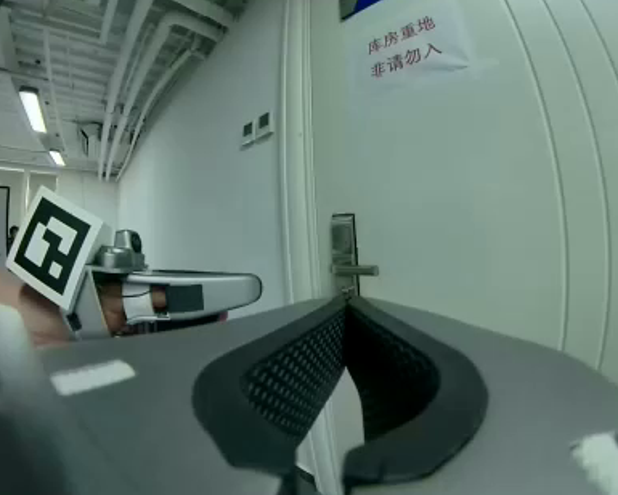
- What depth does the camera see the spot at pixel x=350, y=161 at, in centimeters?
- 56.8 centimeters
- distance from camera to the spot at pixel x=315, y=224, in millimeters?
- 680 millimeters
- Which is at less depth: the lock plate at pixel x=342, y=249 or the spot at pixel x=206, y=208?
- the lock plate at pixel x=342, y=249
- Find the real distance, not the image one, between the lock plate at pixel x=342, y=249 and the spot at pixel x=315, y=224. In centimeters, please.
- 11.8 centimeters
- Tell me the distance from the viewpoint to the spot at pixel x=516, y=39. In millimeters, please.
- 236 millimeters
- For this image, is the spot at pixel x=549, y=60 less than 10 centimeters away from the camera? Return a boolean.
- false
